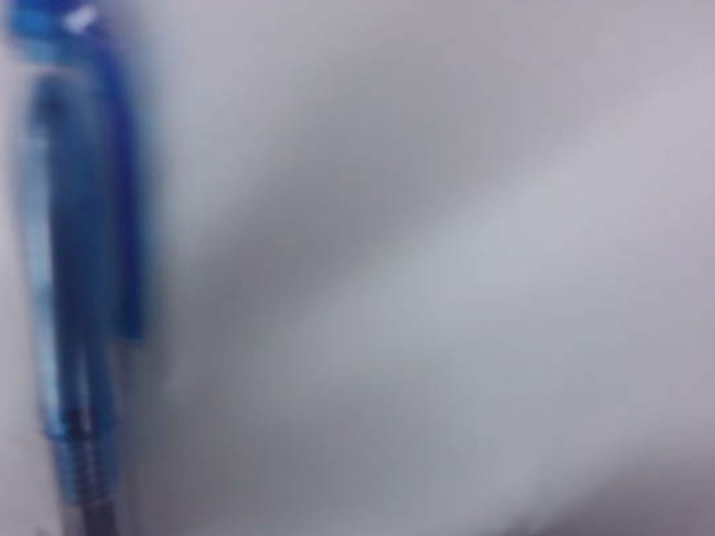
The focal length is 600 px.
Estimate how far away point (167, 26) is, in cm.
8.2
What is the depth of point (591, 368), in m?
0.092
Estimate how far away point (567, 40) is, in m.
0.077
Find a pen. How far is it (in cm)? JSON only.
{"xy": [79, 227], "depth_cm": 8.9}
